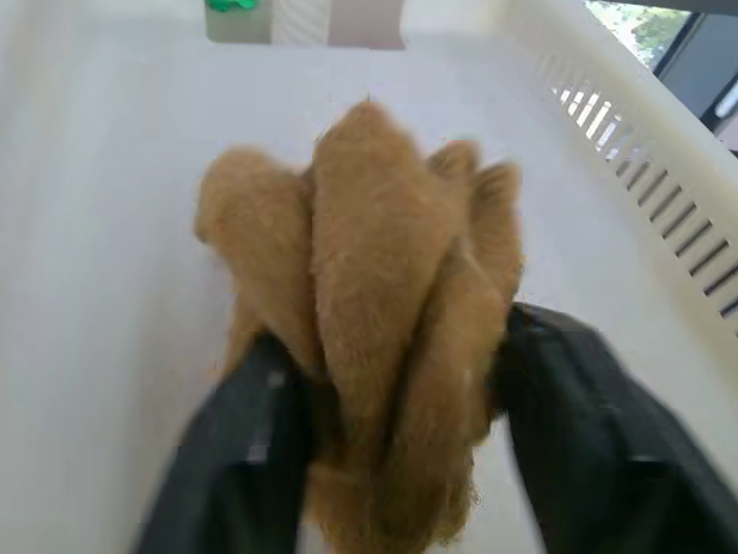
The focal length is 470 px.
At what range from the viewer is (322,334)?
71 millimetres

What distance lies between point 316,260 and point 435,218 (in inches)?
0.76

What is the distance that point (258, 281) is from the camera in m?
0.075

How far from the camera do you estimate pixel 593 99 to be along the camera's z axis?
228 mm

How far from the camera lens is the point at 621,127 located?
21.4 cm

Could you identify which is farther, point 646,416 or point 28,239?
point 28,239

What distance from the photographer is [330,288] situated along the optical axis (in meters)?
0.069

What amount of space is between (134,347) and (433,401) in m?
0.114

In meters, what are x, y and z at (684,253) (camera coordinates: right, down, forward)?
(0.127, -0.010, 0.190)

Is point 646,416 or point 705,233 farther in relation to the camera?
point 705,233

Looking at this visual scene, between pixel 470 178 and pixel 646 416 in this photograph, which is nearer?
pixel 646 416

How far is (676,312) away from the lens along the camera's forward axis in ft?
0.600

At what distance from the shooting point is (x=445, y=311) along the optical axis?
0.070m

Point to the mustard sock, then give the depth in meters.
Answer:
[370, 250], 0.068 meters

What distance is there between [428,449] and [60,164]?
7.22 inches

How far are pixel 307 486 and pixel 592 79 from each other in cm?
23.1

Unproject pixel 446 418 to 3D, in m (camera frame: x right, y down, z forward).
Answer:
(0.011, 0.020, 0.066)

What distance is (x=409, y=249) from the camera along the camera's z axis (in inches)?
2.72
